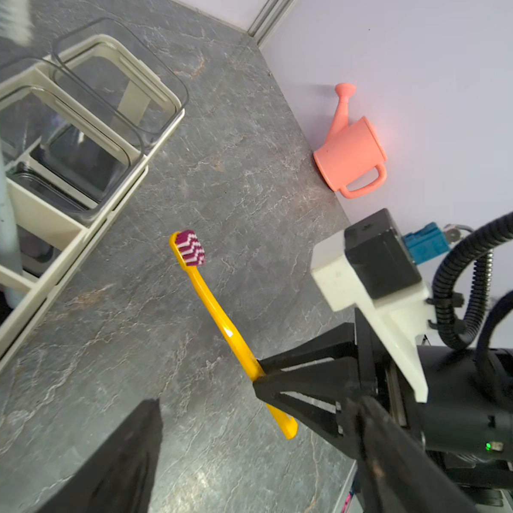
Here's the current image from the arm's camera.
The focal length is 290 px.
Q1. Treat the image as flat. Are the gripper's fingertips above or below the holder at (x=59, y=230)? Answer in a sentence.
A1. In the image, the gripper's fingertips are below the holder at (x=59, y=230).

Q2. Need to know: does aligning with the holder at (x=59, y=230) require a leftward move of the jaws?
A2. Yes

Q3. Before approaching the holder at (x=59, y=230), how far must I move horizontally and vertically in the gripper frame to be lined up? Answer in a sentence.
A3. The in-plane displacement from the gripper axis to the holder at (x=59, y=230) amounts to 9.6 cm left and 3.2 cm up.

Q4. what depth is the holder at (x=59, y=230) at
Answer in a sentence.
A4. Looking through the camera, the holder at (x=59, y=230) is about 14.4 cm away.

